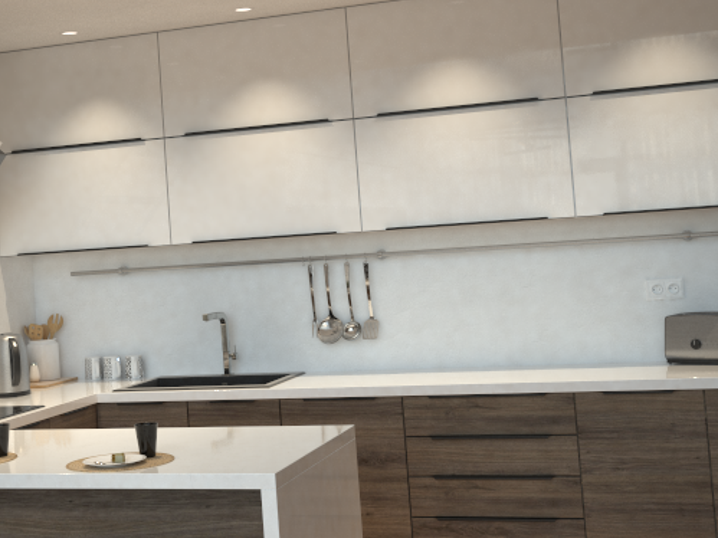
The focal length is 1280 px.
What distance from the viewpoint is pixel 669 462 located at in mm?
4815

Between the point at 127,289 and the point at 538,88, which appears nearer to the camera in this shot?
the point at 538,88

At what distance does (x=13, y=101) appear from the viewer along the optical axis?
5.71 metres

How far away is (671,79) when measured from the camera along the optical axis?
16.4ft

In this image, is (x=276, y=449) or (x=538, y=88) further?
(x=538, y=88)

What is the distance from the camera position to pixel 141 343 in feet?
19.5

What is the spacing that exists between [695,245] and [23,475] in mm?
3008

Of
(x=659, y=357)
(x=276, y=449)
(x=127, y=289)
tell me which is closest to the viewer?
(x=276, y=449)

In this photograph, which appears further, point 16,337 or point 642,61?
point 16,337

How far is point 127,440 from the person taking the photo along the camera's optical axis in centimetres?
396

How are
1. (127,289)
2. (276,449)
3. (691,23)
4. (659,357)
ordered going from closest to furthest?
(276,449), (691,23), (659,357), (127,289)

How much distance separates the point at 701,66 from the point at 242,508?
8.52ft

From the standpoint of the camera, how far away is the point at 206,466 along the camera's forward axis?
3416 mm

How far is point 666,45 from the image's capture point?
5.01m

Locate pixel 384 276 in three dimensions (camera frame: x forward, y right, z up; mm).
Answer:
(5644, 109, -32)

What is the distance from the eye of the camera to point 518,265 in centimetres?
550

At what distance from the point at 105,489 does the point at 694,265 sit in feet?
9.01

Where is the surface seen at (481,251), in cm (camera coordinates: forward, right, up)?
(554, 52, 8)

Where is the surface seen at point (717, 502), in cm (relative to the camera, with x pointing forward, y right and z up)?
(478, 126, -82)

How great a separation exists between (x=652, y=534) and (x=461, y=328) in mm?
1184

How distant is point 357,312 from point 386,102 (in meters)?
0.97

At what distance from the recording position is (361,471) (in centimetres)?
510

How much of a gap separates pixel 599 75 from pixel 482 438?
1.47m
